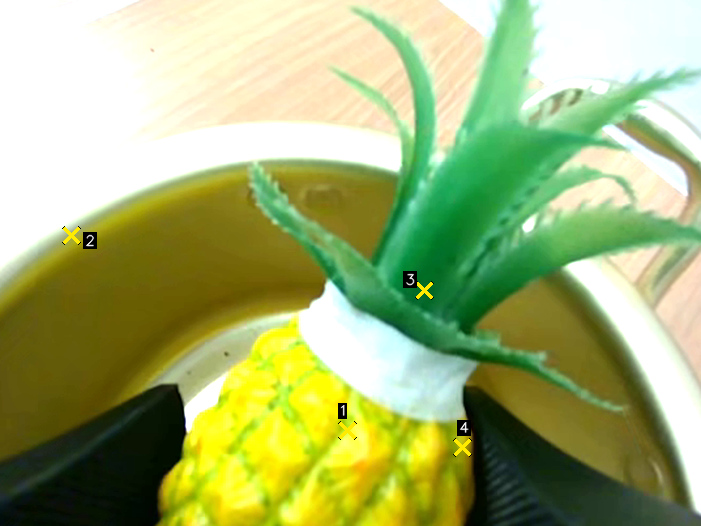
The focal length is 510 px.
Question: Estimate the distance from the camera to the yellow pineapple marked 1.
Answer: The depth of the yellow pineapple marked 1 is 0.078m.

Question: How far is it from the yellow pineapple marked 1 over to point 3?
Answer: The 3D distance between the yellow pineapple marked 1 and point 3 comes to 0.026m.

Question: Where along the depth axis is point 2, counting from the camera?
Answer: The camera sees point 2 at a depth of 0.105m.

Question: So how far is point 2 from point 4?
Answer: The segment joining point 2 and point 4 has a length of 0.087m.

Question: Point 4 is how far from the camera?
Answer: Relative to the camera, point 4 sits at a depth of 0.090m.

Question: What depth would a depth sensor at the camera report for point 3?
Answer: Relative to the camera, point 3 sits at a depth of 0.085m.

